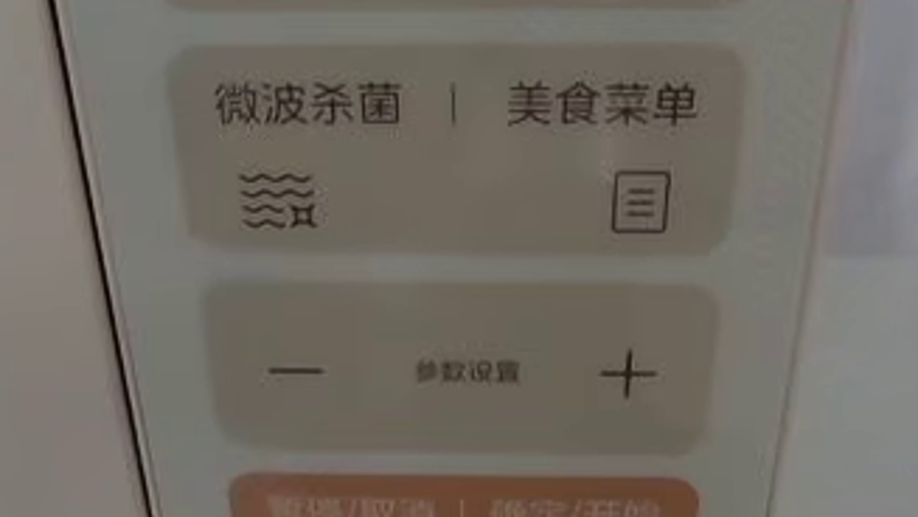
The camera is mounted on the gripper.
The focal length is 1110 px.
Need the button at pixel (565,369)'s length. Estimated 5.8cm.
